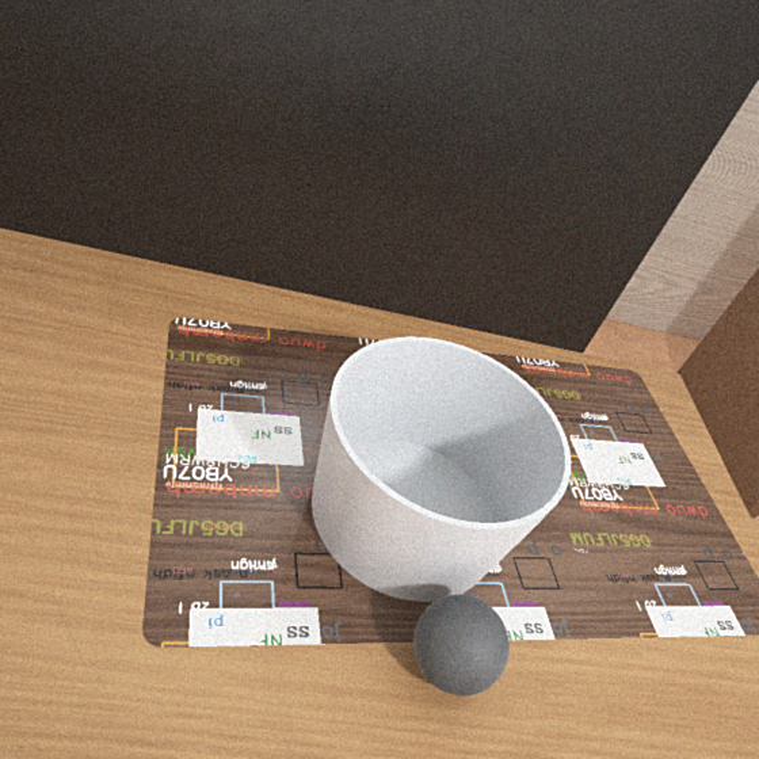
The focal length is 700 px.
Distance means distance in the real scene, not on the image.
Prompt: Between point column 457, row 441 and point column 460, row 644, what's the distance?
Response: ~22 cm

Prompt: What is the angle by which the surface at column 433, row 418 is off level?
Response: ~84 degrees

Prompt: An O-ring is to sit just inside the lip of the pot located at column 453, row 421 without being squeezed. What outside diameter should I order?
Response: ~18 cm

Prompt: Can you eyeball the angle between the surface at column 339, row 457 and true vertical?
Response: ~5 degrees

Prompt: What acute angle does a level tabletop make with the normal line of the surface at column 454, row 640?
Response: ~53 degrees

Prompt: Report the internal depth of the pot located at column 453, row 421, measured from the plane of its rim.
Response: ~11 cm

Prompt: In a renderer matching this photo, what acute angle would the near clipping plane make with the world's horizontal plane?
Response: ~49 degrees

